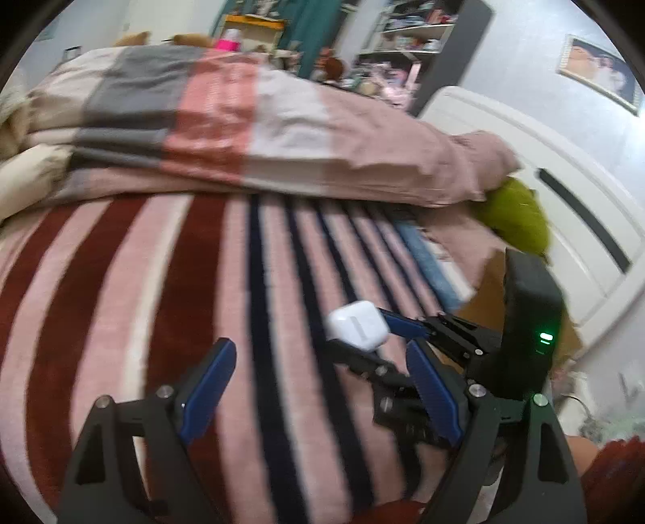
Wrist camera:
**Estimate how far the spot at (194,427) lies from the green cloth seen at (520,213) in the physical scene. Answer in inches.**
34.0 inches

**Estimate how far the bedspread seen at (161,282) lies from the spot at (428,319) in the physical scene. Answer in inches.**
11.5 inches

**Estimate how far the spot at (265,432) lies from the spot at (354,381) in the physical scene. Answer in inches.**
4.5 inches

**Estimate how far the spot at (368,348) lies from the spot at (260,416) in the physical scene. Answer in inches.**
4.6 inches

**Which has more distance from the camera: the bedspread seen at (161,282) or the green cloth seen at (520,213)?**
The green cloth.

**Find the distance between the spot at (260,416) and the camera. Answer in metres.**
The depth is 0.192 metres.

